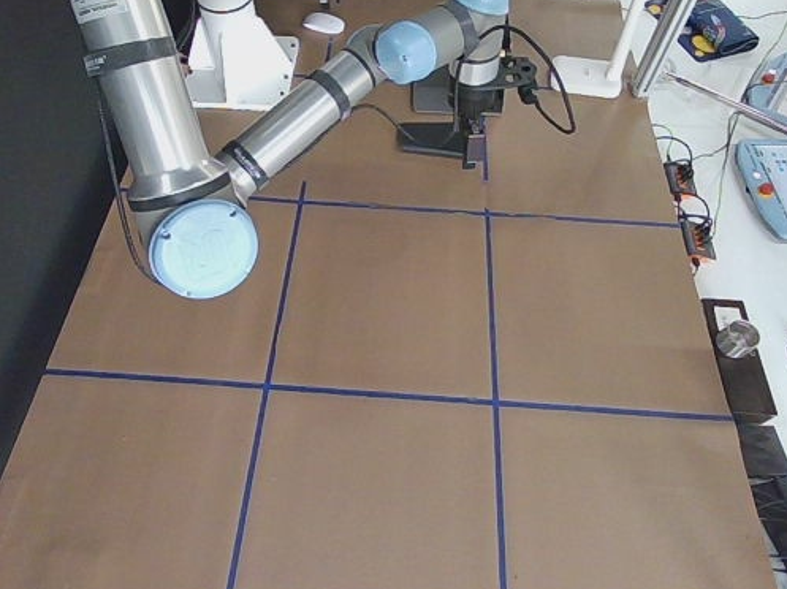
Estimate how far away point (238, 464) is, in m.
0.953
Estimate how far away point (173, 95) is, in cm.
62.0
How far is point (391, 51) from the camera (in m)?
0.758
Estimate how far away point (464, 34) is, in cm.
77.2
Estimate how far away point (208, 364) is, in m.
1.049
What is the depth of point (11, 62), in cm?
99.8
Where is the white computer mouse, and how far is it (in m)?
(320, 21), 1.580 m
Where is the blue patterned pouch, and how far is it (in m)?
(713, 27), 1.722 m
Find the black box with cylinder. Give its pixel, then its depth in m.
(735, 338), 1.085 m
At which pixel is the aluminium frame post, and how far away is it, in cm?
(642, 84), 141.2 cm
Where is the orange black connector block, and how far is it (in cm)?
(694, 212), 136.2 cm
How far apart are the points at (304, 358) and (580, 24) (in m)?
1.200
